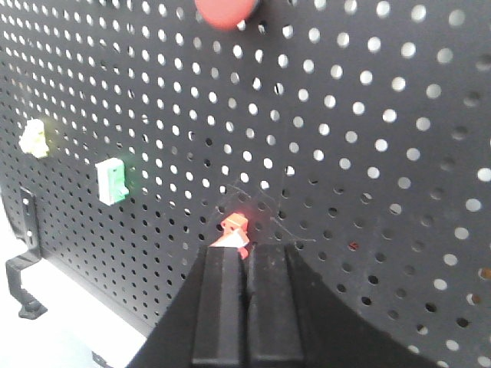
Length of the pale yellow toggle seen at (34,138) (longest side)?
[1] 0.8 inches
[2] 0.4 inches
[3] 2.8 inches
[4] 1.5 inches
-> 4
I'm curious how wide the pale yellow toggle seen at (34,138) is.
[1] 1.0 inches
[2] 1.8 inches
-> 1
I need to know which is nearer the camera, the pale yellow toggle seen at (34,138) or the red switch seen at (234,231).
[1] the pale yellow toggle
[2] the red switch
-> 2
